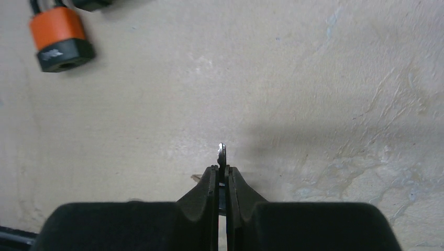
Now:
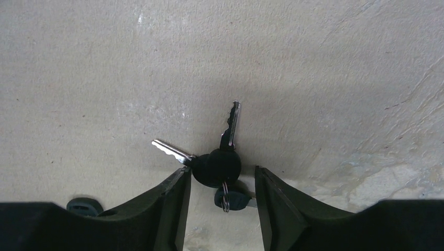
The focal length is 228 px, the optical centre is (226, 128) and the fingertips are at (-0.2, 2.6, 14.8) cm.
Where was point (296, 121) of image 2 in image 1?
[283, 132]
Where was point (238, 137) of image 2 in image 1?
[241, 149]
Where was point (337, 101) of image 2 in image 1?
[312, 116]
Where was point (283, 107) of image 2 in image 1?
[272, 123]
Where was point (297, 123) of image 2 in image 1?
[285, 134]
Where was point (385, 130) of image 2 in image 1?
[357, 136]
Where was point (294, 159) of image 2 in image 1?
[287, 165]
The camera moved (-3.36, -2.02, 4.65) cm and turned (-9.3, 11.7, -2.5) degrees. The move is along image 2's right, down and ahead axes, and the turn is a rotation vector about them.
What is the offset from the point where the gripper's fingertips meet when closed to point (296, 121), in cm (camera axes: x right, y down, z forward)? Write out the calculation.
In image 1: (283, 132)
Lens distortion: small
With the camera's turn undone = (283, 132) rotated by (9.3, -11.7, 2.5) degrees = (236, 97)
Disparity in x = 236 - 296 = -60 px
Pixels from centre = 236 - 226 = 10 px
Depth = (focal length · move right - pixels from centre · move ahead) / disparity = (228 · (-3.36) - 10 · 4.65) / (-60) = (-766.08 - 46.5) / (-60) = -812.58 / (-60) = 13.5 cm
Right of the camera = (x - centre x) · depth / focal length = (296 - 226) · 13.5 / 228 = 4.1 cm
Down from the camera = (y - centre y) · depth / focal length = (121 - 128) · 13.5 / 228 = -0.4 cm
From the fingertips = (right, down, depth) - fingertips = (4.1, -0.4, 13.5) - (-0.2, 2.6, 14.8) = (4.3, -3.0, -1.3) cm
Between the fingers? no
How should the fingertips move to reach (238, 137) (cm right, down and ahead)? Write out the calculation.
In image 1: (241, 149)
Lens distortion: small
With the camera's turn undone = (241, 149) rotated by (9.3, -11.7, 2.5) degrees = (194, 111)
Disparity in x = 194 - 238 = -44 px
Pixels from centre = 194 - 226 = -32 px
Depth = (focal length · move right - pixels from centre · move ahead) / disparity = (228 · (-3.36) - (-32) · 4.65) / (-44) = (-766.08 - (-148.8)) / (-44) = -617.28 / (-44) = 14.0 cm
Right of the camera = (x - centre x) · depth / focal length = (238 - 226) · 14.0 / 228 = 0.7 cm
Down from the camera = (y - centre y) · depth / focal length = (137 - 128) · 14.0 / 228 = 0.6 cm
From the fingertips = (right, down, depth) - fingertips = (0.7, 0.6, 14.0) - (-0.2, 2.6, 14.8) = (0.9, -2.0, -0.8) cm
Between the fingers? no
